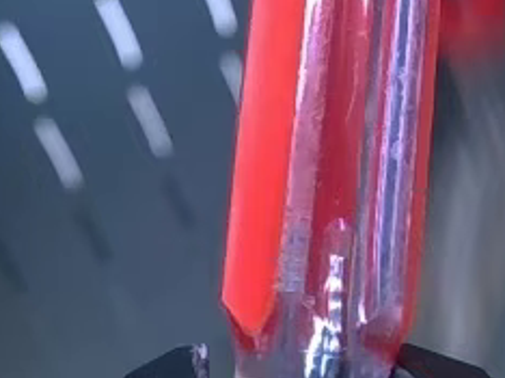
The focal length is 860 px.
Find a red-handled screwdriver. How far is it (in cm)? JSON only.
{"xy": [335, 98], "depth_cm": 9.3}
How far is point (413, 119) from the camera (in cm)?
9.5
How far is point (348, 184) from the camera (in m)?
0.09
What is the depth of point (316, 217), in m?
0.09
